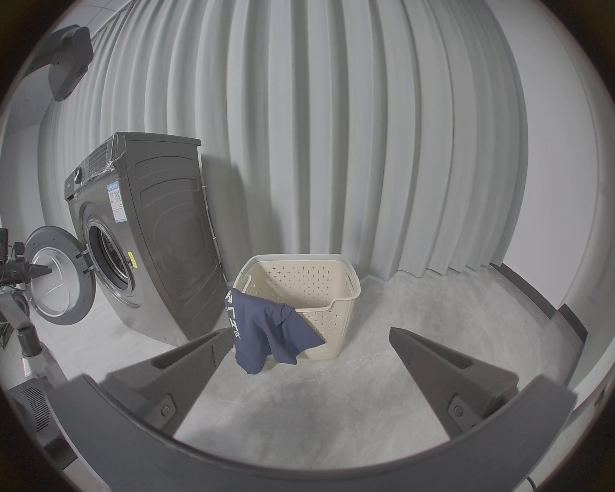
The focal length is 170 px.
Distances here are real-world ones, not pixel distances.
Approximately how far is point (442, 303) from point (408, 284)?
0.25 m

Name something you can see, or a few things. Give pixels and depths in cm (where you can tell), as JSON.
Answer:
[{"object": "dark skirting board", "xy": [538, 295]}, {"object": "T-shirt", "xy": [266, 330], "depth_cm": 40.9}]

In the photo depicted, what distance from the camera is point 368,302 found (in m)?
0.87

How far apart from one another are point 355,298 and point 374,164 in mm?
643

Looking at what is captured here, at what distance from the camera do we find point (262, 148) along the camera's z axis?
74.1 cm

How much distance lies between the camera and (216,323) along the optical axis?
0.73 m

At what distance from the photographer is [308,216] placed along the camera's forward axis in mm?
895

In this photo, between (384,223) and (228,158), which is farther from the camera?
(384,223)

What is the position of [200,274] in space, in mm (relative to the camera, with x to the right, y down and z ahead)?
(-463, 123, 640)

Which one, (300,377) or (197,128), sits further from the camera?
(197,128)

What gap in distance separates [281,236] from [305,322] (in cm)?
58.1

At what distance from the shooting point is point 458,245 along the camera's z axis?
0.96 m

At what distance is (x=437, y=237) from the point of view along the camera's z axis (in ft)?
3.12

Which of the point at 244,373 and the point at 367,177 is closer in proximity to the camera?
the point at 244,373

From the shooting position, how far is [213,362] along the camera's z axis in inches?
2.90

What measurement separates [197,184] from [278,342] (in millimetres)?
680

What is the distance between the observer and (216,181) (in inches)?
30.03

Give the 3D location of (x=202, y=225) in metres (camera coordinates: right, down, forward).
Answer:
(-0.463, -0.087, 0.653)
